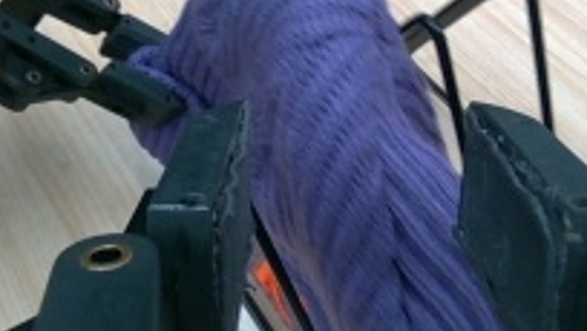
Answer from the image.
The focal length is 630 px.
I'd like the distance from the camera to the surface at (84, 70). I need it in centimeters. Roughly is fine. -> Maybe 25 cm.
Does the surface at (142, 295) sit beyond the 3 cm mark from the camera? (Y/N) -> Y
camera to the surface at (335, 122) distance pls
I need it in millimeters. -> Close to 160 mm.
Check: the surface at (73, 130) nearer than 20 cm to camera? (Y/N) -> N
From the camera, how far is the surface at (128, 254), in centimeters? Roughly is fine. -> It's roughly 7 cm from the lens.
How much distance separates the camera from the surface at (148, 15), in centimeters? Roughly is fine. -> About 40 cm from the camera.
